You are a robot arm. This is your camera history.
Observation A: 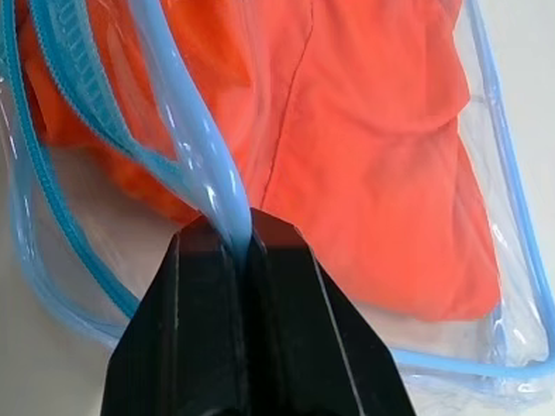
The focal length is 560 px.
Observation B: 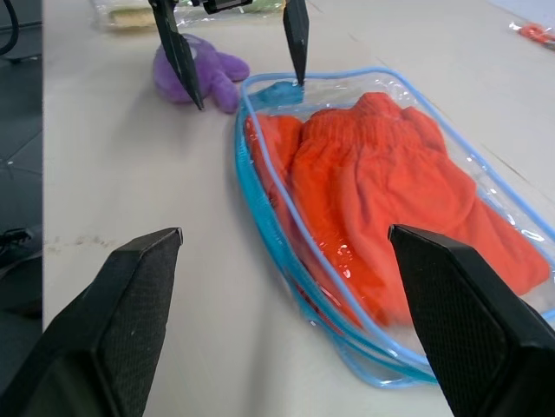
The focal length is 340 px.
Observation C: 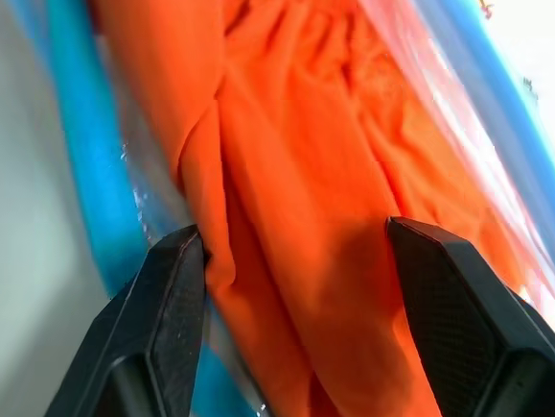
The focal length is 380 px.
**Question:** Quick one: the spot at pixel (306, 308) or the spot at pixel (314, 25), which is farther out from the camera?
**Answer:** The spot at pixel (314, 25).

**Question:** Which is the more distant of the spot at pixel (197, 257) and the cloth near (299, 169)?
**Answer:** The cloth near (299, 169).

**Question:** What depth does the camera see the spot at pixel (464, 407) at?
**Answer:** About 0.067 m.

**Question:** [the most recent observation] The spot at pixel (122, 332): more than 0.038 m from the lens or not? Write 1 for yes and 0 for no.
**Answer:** 1

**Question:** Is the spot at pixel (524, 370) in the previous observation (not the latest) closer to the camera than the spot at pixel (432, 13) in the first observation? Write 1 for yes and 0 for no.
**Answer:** 1

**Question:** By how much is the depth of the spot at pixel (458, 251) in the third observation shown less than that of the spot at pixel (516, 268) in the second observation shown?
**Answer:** 0.147 m.

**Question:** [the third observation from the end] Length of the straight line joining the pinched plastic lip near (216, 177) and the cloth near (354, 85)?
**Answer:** About 0.110 m.

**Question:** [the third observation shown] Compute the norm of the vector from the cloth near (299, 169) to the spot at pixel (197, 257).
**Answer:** About 0.039 m.

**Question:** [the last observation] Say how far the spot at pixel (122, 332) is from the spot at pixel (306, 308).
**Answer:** About 0.044 m.

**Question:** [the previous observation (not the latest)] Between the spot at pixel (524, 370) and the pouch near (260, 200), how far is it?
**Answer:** About 0.193 m.

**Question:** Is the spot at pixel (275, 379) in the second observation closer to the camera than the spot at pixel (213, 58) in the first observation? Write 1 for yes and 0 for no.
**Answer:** 0

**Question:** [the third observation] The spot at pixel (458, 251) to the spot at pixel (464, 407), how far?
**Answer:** About 0.028 m.

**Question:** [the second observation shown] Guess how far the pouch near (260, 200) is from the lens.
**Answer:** About 0.240 m.

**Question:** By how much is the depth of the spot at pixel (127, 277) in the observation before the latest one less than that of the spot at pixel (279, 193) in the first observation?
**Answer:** 0.081 m.

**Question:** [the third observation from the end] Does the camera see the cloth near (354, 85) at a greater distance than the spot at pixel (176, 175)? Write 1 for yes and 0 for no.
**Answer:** 1

